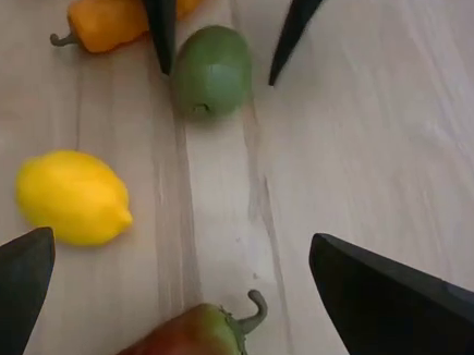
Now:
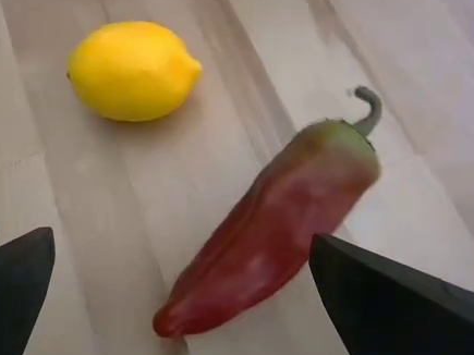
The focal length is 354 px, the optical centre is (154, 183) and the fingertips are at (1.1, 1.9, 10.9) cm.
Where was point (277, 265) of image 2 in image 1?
out of view
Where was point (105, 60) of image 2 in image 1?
[45, 191]
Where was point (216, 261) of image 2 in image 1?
out of view
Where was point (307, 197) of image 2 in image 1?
out of view
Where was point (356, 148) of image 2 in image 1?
[228, 352]
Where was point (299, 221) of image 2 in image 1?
out of view
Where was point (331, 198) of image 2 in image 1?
out of view
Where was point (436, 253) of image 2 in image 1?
out of view
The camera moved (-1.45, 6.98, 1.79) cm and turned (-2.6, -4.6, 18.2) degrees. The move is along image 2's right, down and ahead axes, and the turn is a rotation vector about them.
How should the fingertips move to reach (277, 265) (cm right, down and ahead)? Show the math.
Same point in image 1: out of view, so can't triangulate
Depth by eye ≈ 14.8 cm
Right of the camera = (x - centre x) * depth / focal length = (277 - 154) * 14.8 / 354 = 5.1 cm
Down from the camera = (y - centre y) * depth / focal length = (265 - 183) * 14.8 / 354 = 3.4 cm
Offset = (right, down, depth) - fingertips = (5.1, 3.4, 14.8) - (1.1, 1.9, 10.9) = (4.0, 1.5, 3.9) cm
Between the fingers? no
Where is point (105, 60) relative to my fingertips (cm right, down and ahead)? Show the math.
Same point in image 1: (45, 191)
Lens distortion: small
With the camera's turn undone = (45, 191) rotated by (2.6, 4.6, -18.2) degrees = (80, 204)
Shift in y = 204 - 60 = 144 px
Pixels from centre = 204 - 183 = 21 px
Depth = (focal length * move down - pixels from centre * move ahead) / shift = (354 * 6.98 - 21 * 1.79) / 144 = (2470.92 - 37.59) / 144 = 2433.33 / 144 = 16.9 cm
Right of the camera = (x - centre x) * depth / focal length = (105 - 154) * 16.9 / 354 = -2.3 cm
Down from the camera = (y - centre y) * depth / focal length = (60 - 183) * 16.9 / 354 = -5.9 cm
Offset = (right, down, depth) - fingertips = (-2.3, -5.9, 16.9) - (1.1, 1.9, 10.9) = (-3.4, -7.8, 6.0) cm
Between the fingers? no
